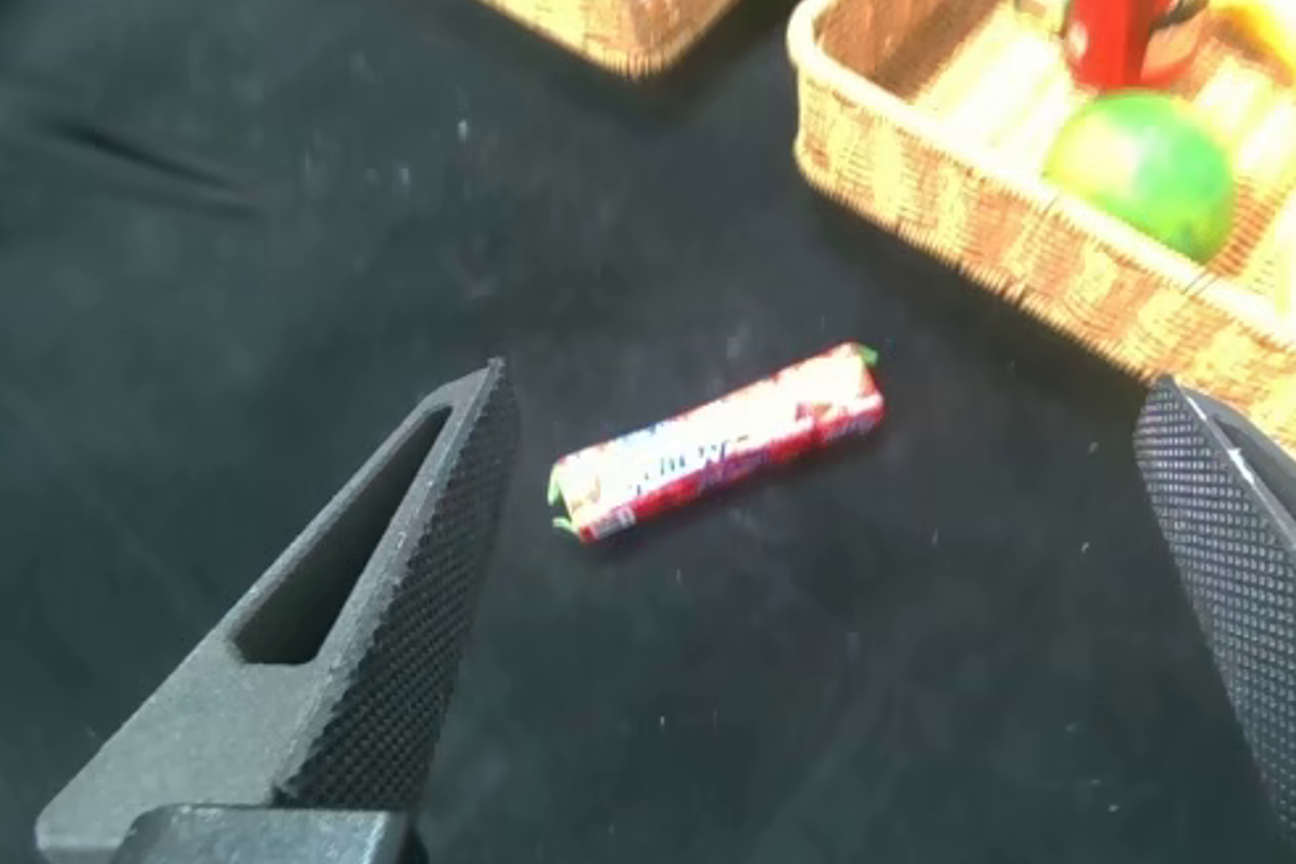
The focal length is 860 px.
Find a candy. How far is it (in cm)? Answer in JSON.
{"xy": [717, 443], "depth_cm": 32.4}
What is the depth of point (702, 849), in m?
0.287
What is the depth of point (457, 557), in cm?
10.4
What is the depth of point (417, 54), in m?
0.451
